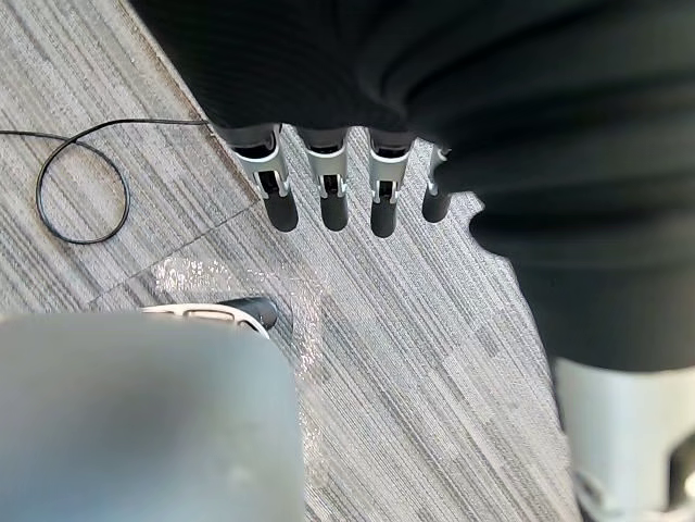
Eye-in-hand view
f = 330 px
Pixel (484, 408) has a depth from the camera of 641 millimeters.
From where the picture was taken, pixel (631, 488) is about 57 millimeters away.
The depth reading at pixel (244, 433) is 145 millimeters.
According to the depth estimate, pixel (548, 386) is 663 millimeters from the camera.
